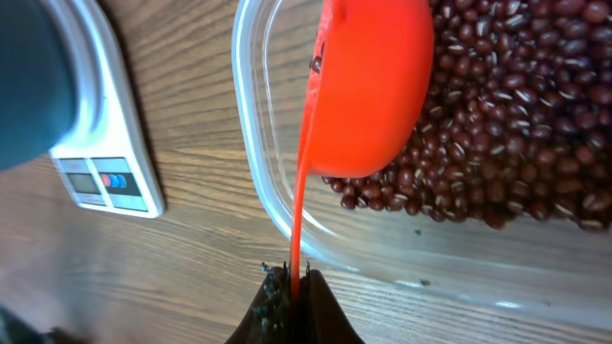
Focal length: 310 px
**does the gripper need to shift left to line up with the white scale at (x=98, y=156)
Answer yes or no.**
Yes.

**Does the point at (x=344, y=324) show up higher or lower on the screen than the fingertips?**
Lower.

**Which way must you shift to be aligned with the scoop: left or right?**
Right.

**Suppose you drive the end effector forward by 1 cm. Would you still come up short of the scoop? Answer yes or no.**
Yes.

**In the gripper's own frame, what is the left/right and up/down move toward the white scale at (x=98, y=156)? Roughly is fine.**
19 cm left; 4 cm down.

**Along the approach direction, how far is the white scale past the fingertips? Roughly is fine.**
19 cm.

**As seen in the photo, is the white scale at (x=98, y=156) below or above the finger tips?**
Above.

